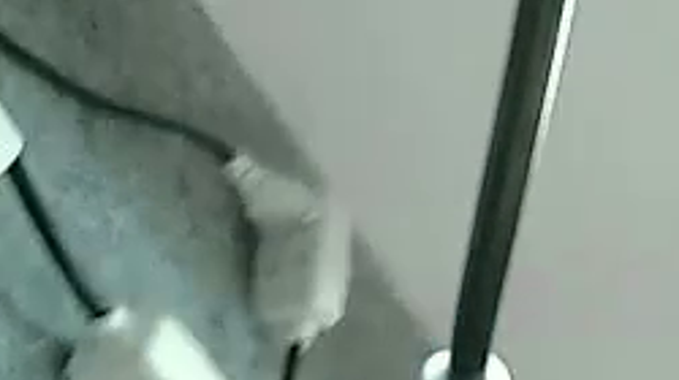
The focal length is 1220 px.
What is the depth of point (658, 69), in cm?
46.7
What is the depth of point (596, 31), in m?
0.454
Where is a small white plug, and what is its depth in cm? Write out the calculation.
Position in the image: (300, 283)
Edge pixels: (284, 177), (316, 336)
Size in the image = √((316 − 284)² + (336 − 177)²) = 162 px
Actual size ≈ 5.9 cm
Depth = focal length × actual size ÷ size in the image = 1220 × 5.9 ÷ 162 = 44.4 cm
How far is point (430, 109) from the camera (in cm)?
48.0
